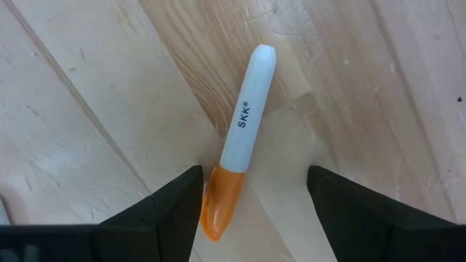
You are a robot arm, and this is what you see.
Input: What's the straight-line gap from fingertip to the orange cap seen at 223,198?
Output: Straight-line range from the fingertips to the orange cap seen at 223,198: 0.021 m.
